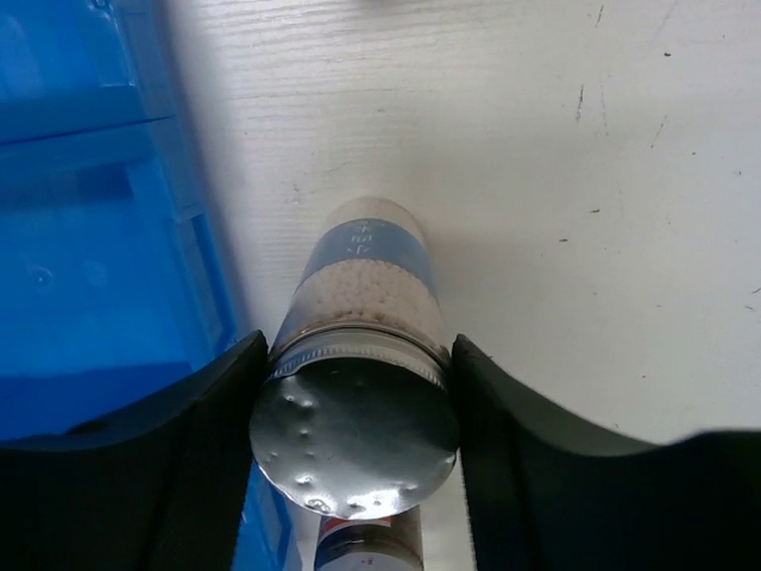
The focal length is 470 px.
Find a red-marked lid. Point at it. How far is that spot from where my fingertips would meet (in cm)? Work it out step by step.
Where the fingertips would meet: at (361, 344), depth ≈ 14.9 cm
Red-marked lid: at (369, 550), depth ≈ 23.8 cm
Ahead = object depth − fingertip depth = 23.8 − 14.9 = 8.9 cm
Right of the fingertips ≈ 0.0 cm
Down from the fingertips ≈ 11.6 cm
Distance = √(ahead² + right² + down²) = √(8.9² + 0.0² + 11.6²) = 14.6 cm
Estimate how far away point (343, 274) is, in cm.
15.3
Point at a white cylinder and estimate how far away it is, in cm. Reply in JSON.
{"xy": [364, 280], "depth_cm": 14.8}
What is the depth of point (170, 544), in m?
0.079
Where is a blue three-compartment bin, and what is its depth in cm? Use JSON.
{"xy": [95, 238], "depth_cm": 25.3}
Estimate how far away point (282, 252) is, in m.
0.258
